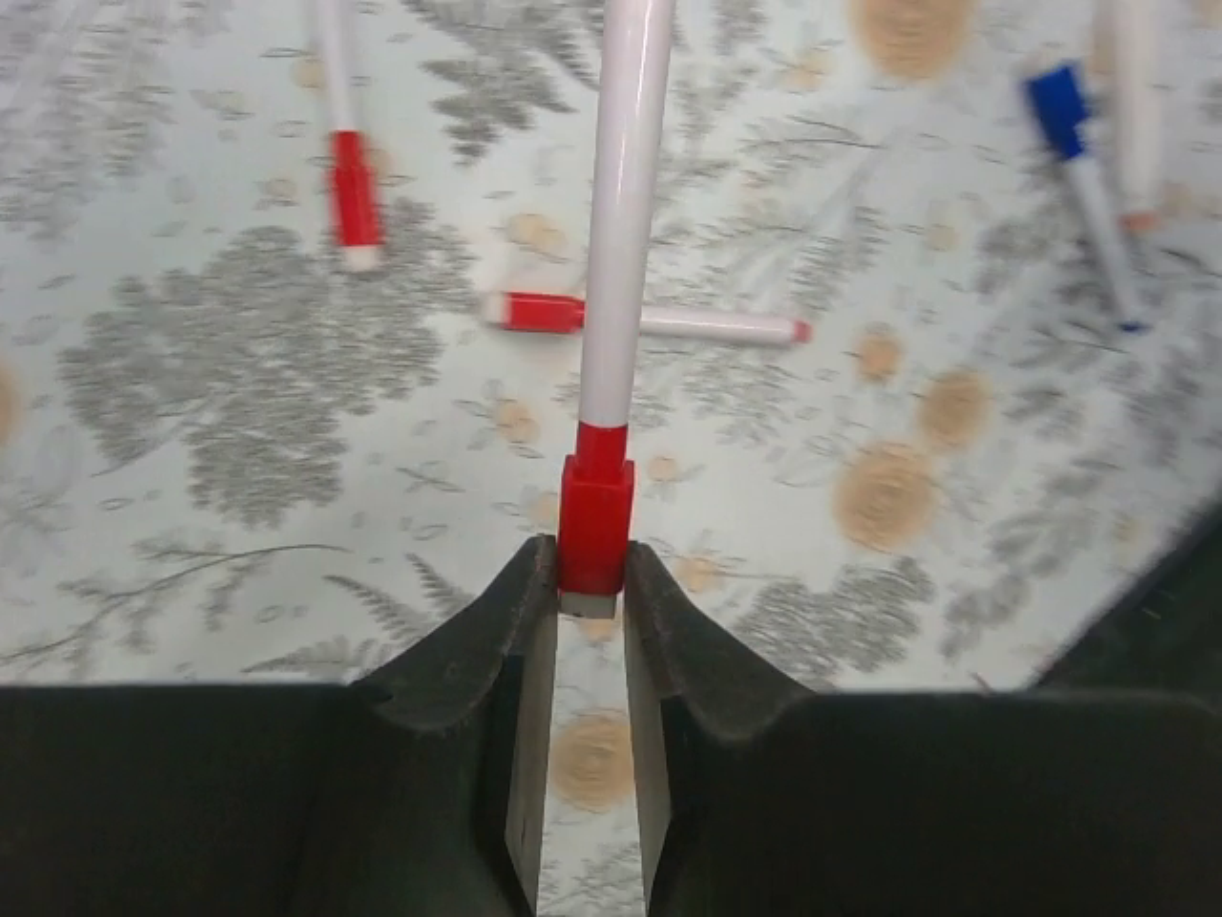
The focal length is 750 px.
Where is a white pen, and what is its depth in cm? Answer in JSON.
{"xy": [1054, 94], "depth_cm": 25.8}
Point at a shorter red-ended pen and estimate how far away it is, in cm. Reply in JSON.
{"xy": [545, 314], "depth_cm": 23.7}
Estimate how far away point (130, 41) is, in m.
0.216
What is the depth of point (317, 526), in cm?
24.8
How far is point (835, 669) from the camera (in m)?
0.291
